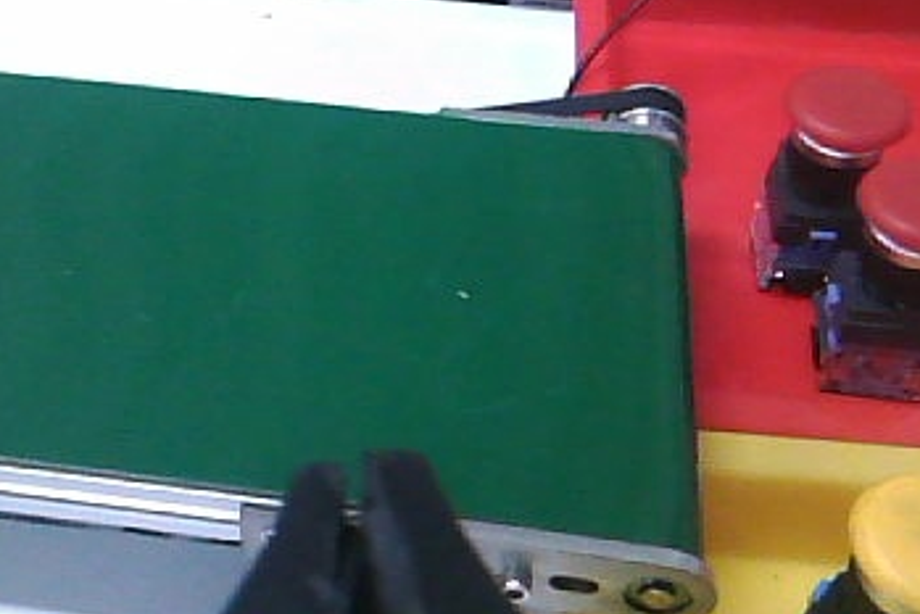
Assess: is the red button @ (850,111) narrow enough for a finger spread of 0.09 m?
yep
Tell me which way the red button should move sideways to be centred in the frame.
left
